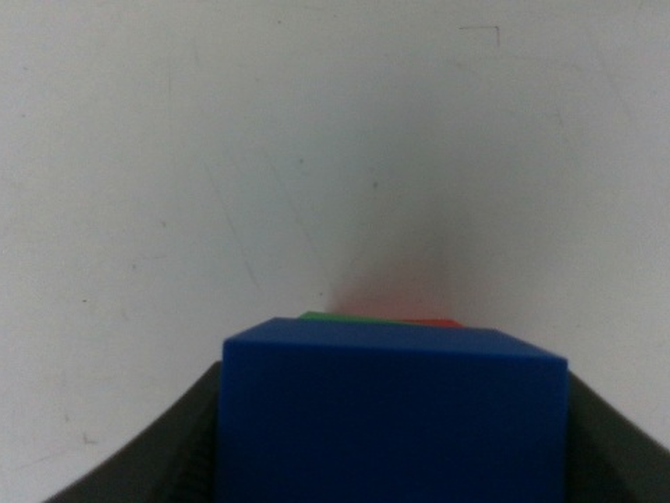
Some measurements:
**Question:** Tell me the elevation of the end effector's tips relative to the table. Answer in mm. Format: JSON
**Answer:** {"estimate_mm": 127}

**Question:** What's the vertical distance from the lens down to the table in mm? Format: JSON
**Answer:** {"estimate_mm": 247}

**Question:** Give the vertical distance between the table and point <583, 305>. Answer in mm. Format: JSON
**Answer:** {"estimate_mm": 0}

